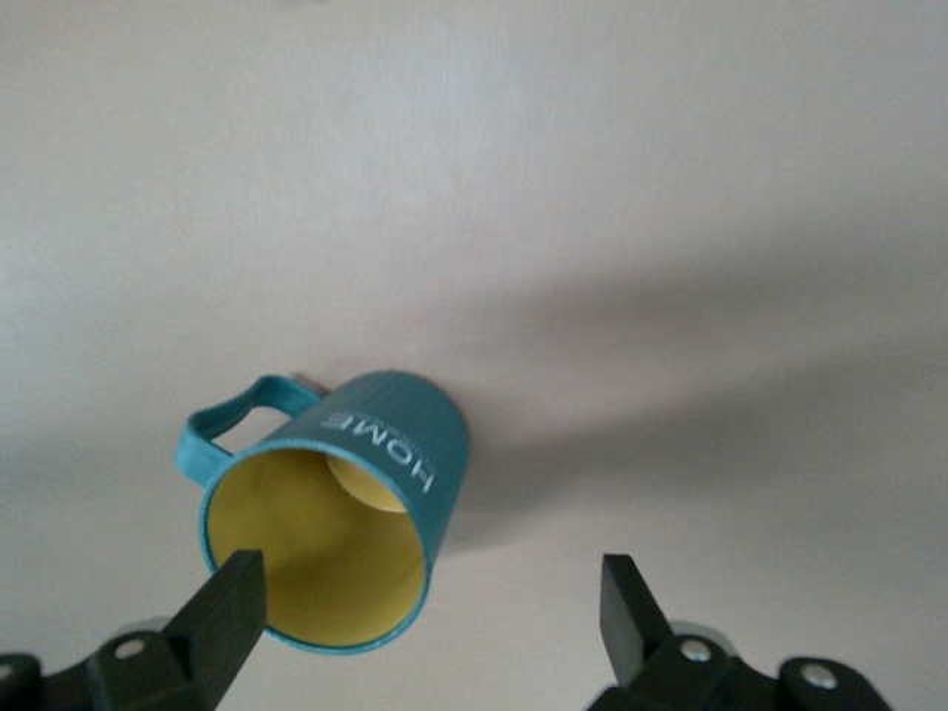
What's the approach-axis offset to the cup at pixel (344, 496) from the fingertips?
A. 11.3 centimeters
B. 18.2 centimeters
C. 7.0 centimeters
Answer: A. 11.3 centimeters
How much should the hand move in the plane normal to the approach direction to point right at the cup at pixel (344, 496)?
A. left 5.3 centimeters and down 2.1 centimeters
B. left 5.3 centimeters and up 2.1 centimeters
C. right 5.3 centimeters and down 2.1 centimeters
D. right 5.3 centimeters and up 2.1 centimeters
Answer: A. left 5.3 centimeters and down 2.1 centimeters
